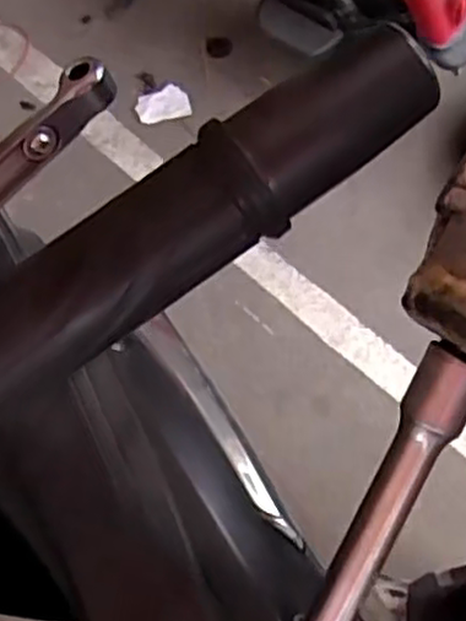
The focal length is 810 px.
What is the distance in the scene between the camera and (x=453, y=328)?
0.26 metres

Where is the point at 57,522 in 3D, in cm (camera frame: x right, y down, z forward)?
(-7.7, 9.1, 36.7)

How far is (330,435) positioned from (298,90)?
1.02 metres

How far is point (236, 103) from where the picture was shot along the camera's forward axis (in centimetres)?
133.5

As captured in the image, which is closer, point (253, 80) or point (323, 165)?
point (323, 165)

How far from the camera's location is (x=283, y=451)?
115.6 centimetres

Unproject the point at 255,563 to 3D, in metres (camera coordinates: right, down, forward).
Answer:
(0.012, 0.135, 0.457)

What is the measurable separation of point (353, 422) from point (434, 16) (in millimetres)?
599

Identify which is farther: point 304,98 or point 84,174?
point 84,174

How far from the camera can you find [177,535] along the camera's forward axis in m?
0.41

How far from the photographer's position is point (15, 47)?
1.30m

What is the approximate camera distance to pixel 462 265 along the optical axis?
0.25 metres

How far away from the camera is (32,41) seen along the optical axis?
130.4cm

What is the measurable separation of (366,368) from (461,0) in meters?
0.56

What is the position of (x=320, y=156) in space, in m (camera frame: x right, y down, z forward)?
(0.023, -0.040, 0.206)

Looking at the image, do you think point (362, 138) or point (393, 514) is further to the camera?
point (393, 514)

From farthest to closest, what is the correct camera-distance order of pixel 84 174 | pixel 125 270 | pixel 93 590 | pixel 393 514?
pixel 84 174, pixel 93 590, pixel 393 514, pixel 125 270

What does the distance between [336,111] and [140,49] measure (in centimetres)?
120.8

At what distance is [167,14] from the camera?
4.541 ft

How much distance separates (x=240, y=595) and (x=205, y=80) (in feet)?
3.45

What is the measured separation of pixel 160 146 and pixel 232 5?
31.4cm

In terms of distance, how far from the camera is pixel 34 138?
10.01 inches

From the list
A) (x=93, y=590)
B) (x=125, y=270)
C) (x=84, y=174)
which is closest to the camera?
(x=125, y=270)
